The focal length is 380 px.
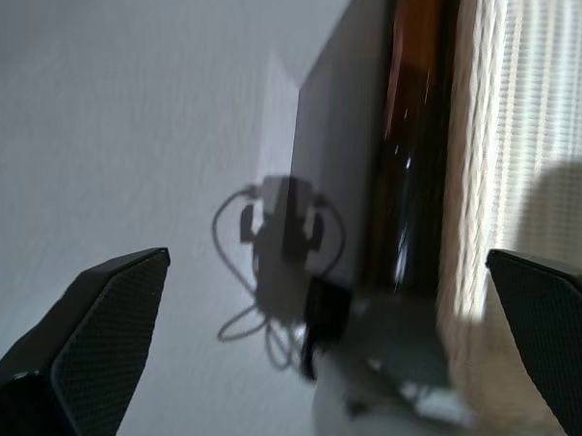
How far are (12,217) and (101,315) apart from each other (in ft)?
2.308

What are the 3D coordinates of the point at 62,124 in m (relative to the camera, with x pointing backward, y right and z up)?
(-0.643, -0.395, 0.162)

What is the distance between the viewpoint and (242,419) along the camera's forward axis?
601mm

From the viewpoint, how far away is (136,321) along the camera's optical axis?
93mm

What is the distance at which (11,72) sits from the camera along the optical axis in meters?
0.654

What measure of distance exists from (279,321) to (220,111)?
36.4 centimetres

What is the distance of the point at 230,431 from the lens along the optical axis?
0.598 meters

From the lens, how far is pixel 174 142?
0.632 meters

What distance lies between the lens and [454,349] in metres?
0.230

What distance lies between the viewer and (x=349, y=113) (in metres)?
0.402

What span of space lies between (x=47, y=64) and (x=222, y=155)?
35.6 cm

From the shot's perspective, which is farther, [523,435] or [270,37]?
[270,37]

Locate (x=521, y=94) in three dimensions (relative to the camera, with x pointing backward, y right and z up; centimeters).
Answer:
(-28.2, 17.1, 9.2)

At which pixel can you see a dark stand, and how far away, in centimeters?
[403, 135], 27.5 centimeters

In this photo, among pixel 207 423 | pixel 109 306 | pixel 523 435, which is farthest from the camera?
pixel 207 423

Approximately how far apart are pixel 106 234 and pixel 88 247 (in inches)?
1.51

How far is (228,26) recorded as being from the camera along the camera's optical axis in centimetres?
65.1

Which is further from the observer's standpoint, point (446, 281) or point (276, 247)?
point (276, 247)
